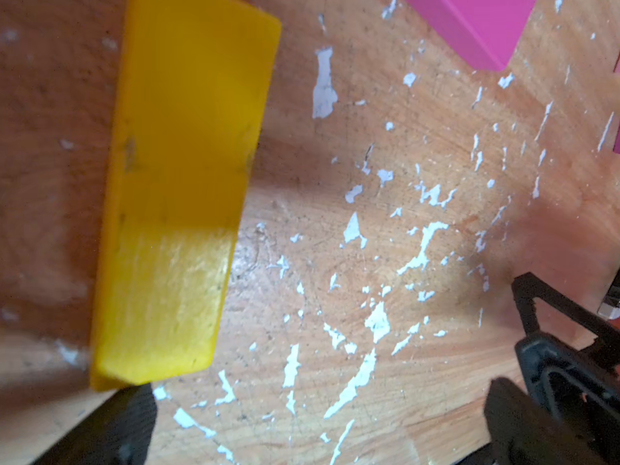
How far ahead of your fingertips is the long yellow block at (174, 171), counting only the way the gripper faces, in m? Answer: About 0.007 meters along the axis.
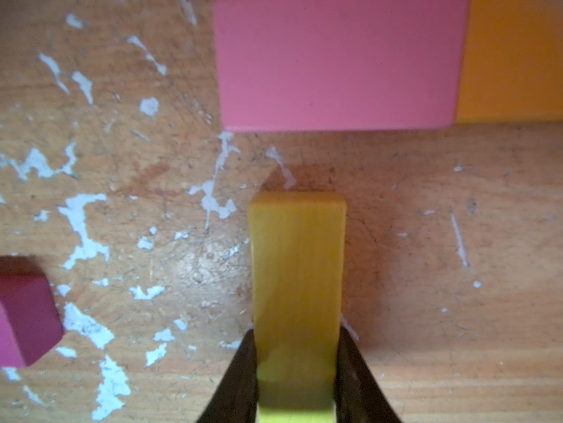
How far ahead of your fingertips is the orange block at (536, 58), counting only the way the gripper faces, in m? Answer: About 0.005 meters along the axis.
